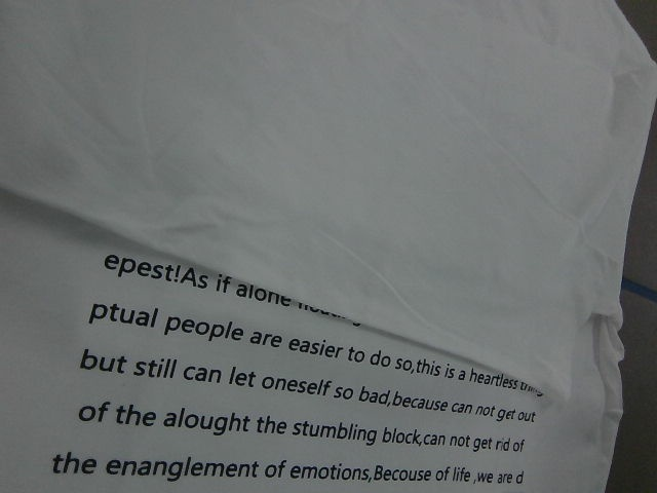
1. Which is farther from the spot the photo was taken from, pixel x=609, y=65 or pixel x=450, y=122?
Pixel x=609, y=65.
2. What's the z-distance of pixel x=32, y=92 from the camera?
20.1 cm.
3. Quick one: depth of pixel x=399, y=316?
29.5 cm.
